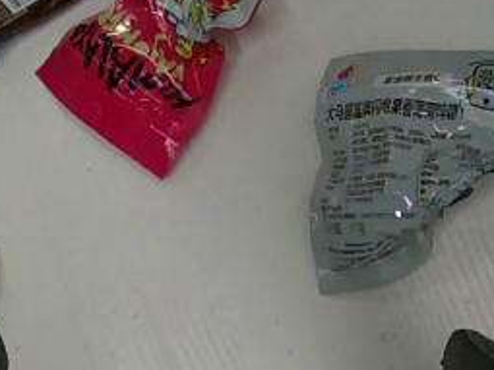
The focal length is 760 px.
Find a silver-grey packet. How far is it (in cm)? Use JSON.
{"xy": [415, 124], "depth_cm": 28.9}
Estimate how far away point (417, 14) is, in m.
0.319
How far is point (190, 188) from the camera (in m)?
0.333
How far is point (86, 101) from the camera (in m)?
0.339
